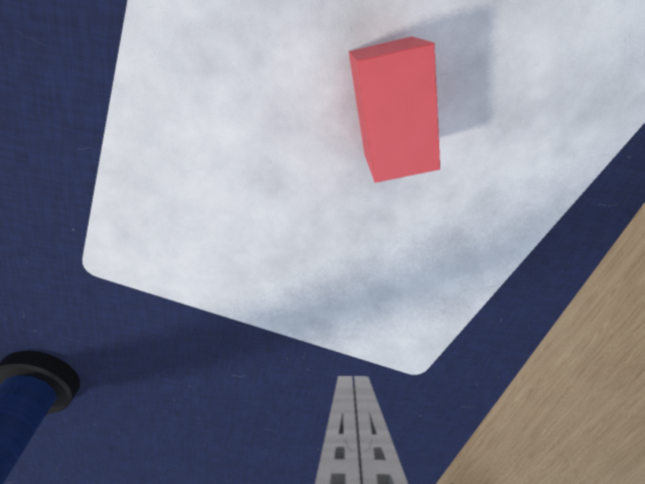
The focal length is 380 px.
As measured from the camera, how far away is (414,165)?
0.269 metres

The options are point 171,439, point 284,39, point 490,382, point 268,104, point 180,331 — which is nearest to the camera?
point 284,39

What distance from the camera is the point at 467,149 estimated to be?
328 millimetres

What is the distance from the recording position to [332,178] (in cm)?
33.9

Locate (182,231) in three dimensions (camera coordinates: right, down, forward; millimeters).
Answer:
(-132, -10, 362)

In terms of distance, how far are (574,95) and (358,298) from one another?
0.265m

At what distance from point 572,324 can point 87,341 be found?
163.7 centimetres

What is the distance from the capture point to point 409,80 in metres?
0.240

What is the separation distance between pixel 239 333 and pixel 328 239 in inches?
6.30

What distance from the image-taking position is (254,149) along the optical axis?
0.323 m

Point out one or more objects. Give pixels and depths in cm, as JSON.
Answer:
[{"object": "block", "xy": [397, 107], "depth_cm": 24.8}]

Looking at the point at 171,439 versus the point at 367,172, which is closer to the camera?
the point at 367,172

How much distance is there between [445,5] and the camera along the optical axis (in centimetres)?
27.2

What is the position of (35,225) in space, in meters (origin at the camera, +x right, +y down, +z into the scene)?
(-0.268, -0.016, 0.357)

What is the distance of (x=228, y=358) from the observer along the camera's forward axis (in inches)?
17.97

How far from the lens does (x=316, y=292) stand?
0.405 m

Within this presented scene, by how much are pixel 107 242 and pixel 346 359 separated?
291 millimetres

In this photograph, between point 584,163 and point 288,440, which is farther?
point 288,440
